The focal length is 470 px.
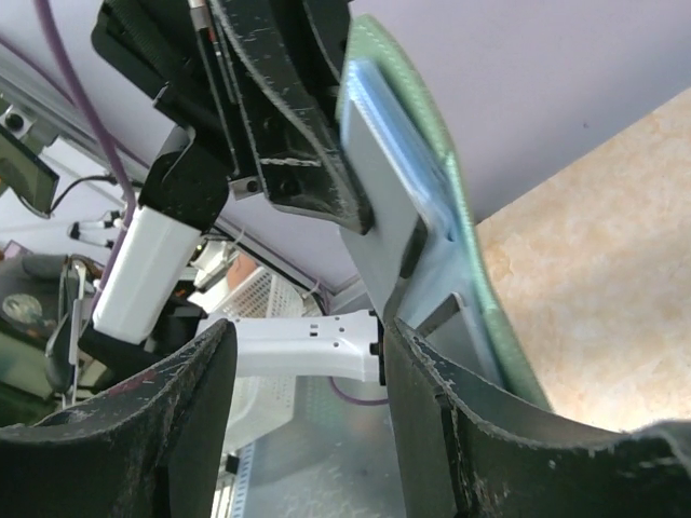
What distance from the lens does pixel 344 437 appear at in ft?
2.157

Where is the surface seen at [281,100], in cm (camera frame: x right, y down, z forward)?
(-2.5, -6.2, 18.3)

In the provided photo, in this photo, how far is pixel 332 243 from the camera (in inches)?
31.88

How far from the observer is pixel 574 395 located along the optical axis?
46.1 cm

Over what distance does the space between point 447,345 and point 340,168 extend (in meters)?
0.072

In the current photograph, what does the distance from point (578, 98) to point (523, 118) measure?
0.070m

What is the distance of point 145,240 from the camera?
37.0 cm

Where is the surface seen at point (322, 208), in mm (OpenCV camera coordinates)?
(-10, -22, 201)

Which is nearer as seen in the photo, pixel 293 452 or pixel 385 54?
pixel 385 54

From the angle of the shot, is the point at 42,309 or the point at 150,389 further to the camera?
the point at 42,309

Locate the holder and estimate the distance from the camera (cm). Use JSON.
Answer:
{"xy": [410, 183], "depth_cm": 13.2}

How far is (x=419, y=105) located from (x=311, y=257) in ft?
2.323

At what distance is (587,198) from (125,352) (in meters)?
0.554

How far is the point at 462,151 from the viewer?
2.273 ft

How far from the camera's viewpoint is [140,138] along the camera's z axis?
680 mm

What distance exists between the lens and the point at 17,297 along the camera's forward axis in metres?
2.491

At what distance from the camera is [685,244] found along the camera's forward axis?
462mm

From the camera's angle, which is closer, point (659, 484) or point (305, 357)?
point (659, 484)
